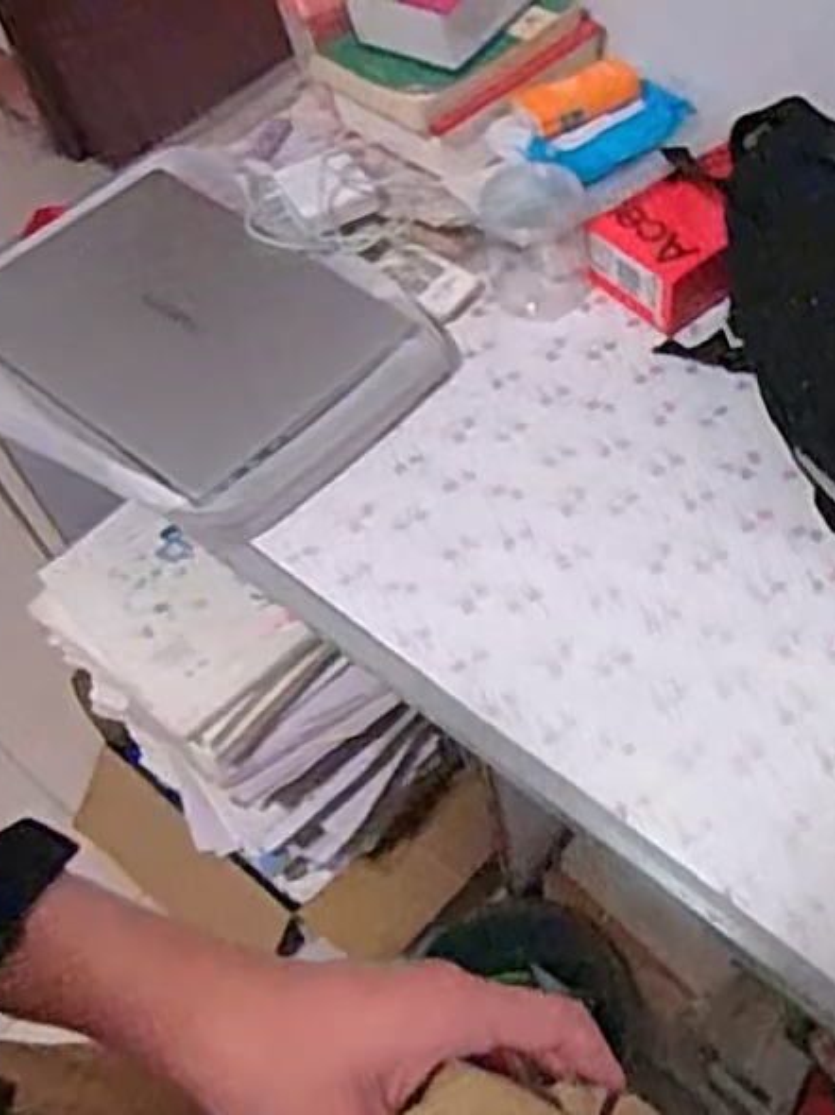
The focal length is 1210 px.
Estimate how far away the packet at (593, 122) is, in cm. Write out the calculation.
Opposite edges: (521, 158), (665, 87)
True size: about 14.6 cm
Size in pixels = sqrt((665 - 521)^2 + (158 - 87)^2) = 161 px
Depth = focal length * true size / size in pixels = 1210 * 14.6 / 161 = 109.7 cm
